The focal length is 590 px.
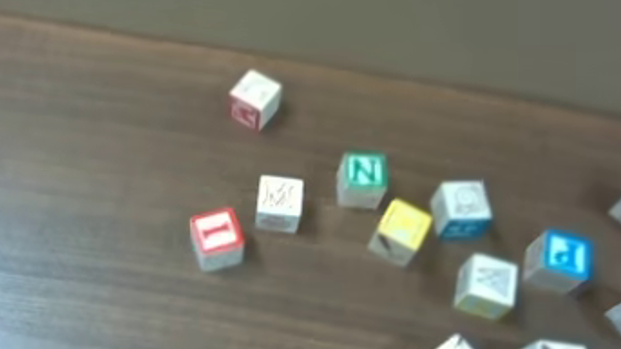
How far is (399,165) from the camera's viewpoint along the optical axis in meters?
0.481

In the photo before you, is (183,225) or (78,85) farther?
(78,85)

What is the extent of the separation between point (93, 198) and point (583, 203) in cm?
37.6

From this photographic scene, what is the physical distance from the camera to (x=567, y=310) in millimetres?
432

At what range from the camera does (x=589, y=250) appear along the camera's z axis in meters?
0.425

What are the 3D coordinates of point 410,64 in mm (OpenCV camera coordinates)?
(82, -93, 522)

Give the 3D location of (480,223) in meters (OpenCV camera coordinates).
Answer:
(0.117, 0.035, 0.434)

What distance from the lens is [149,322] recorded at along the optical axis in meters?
0.382

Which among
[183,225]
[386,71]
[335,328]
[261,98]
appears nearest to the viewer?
[335,328]

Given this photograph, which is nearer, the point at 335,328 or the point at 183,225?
the point at 335,328

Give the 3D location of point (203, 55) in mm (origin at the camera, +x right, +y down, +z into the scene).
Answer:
(-96, -106, 520)

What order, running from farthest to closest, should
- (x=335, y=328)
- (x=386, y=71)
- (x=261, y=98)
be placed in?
(x=386, y=71)
(x=261, y=98)
(x=335, y=328)

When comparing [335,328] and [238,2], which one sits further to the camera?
[238,2]

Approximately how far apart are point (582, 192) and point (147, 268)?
339 mm

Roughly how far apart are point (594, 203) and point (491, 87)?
0.126m

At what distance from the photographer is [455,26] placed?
484 mm

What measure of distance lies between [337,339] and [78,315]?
17.6cm

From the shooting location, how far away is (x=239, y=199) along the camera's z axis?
0.444 m

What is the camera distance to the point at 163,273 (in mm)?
402

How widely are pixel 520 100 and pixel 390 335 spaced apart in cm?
24.9

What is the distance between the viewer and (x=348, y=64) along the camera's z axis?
20.90 inches

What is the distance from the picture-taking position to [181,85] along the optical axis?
49.8 cm

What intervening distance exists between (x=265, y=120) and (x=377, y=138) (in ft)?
0.306
